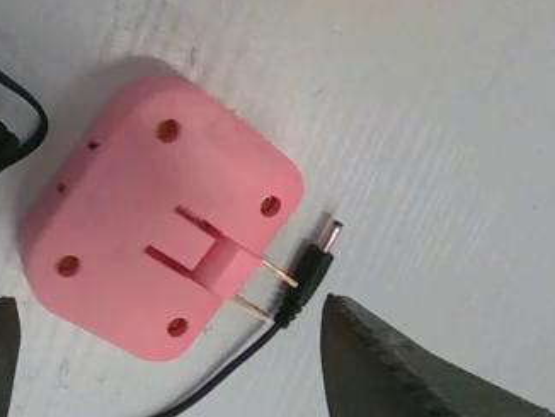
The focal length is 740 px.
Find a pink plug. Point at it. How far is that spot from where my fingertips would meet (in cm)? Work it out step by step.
Where the fingertips would meet: pixel (168, 312), depth: about 14.9 cm
Pink plug: pixel (159, 218), depth: about 18.1 cm
Ahead = object depth - fingertip depth = 18.1 - 14.9 = 3.2 cm
Right of the fingertips: about -0.3 cm
Down from the fingertips: about -1.9 cm
Distance = sqrt(ahead^2 + right^2 + down^2) = sqrt(3.2^2 + (-0.3)^2 + (-1.9)^2) = 3.7 cm
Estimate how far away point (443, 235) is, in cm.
23.9
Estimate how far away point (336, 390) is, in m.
0.135
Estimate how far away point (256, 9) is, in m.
0.188
